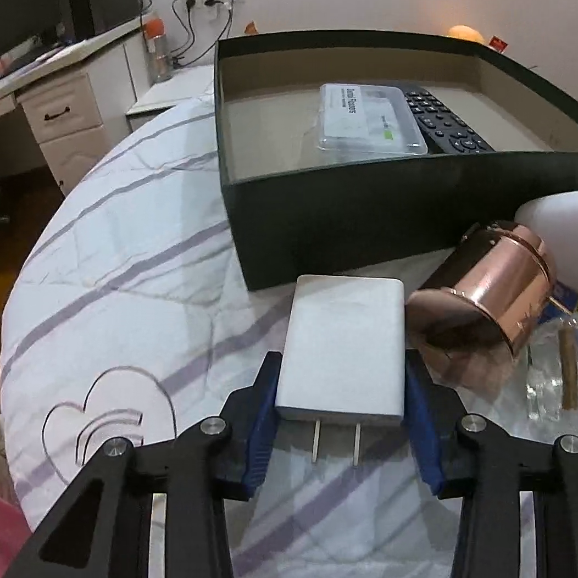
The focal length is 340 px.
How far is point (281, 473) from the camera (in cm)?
9.5
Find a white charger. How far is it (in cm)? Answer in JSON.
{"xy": [342, 369], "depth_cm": 10.0}
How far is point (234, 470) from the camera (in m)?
0.065
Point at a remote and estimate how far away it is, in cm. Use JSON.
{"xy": [446, 133], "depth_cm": 20.9}
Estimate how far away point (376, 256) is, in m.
0.148
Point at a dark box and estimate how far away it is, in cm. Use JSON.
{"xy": [296, 220], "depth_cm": 11.7}
